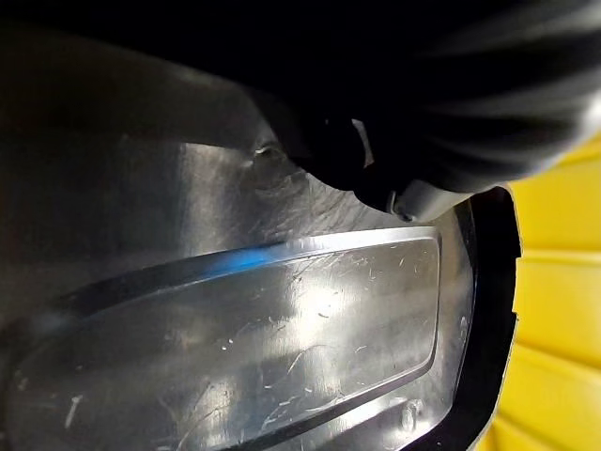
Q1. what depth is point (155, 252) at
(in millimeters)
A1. Looks like 76 mm.

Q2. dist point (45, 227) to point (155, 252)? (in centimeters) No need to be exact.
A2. I'd say 2 cm.

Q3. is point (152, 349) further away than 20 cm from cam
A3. no

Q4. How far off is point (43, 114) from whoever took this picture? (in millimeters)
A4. 62 mm from the camera.

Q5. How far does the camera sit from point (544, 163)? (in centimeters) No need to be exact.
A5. About 5 cm.

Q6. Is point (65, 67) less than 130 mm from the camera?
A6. yes

